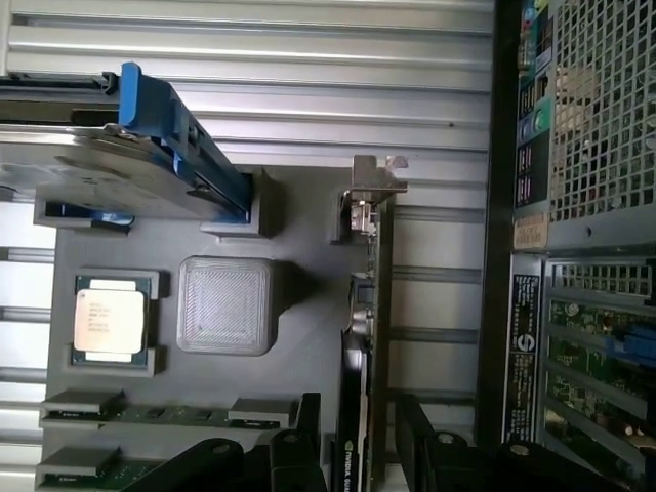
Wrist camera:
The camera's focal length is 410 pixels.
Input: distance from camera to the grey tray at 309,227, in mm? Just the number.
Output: 261
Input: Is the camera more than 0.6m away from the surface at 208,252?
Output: no
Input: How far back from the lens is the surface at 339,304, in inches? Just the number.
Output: 10.1
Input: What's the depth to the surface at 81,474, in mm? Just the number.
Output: 232
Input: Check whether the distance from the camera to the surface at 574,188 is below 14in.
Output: yes
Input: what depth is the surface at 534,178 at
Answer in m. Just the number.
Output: 0.224
